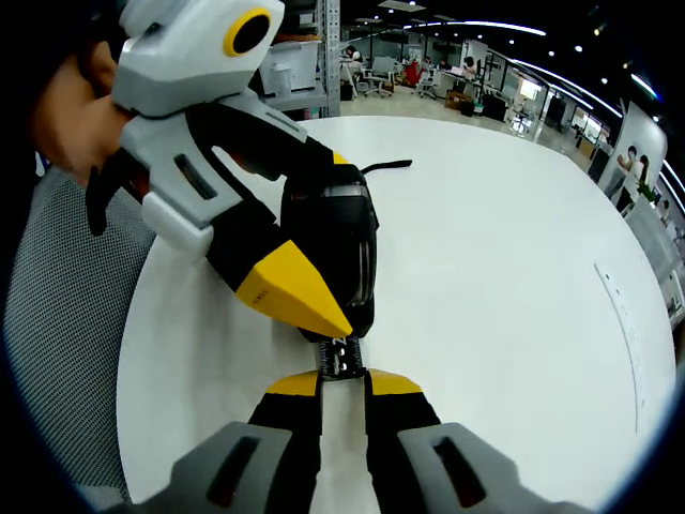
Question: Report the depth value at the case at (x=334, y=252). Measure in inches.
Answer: 3.7in

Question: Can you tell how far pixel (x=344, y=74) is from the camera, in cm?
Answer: 278.7cm

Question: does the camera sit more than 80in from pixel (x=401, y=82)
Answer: yes

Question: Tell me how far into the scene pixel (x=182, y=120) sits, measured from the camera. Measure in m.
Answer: 0.066m

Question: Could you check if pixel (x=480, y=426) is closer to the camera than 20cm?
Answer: yes

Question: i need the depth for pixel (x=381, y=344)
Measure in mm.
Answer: 136mm

